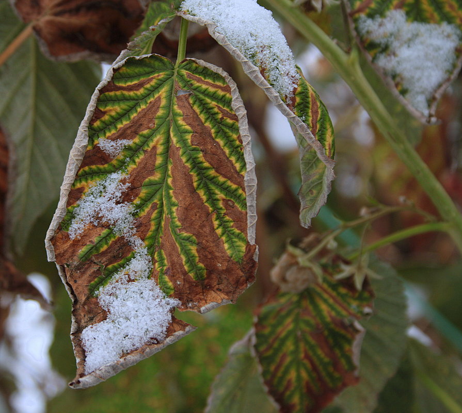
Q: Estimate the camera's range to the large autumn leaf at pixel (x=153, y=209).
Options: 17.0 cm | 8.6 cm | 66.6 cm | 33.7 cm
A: 17.0 cm
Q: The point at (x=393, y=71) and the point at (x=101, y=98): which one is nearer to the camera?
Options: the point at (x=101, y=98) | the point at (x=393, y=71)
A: the point at (x=101, y=98)
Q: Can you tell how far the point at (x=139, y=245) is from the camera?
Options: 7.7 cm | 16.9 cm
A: 16.9 cm
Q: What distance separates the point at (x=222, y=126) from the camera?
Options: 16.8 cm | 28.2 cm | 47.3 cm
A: 16.8 cm
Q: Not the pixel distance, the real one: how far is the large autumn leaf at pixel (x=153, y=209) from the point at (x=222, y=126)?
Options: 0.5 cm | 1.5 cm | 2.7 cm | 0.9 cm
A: 2.7 cm
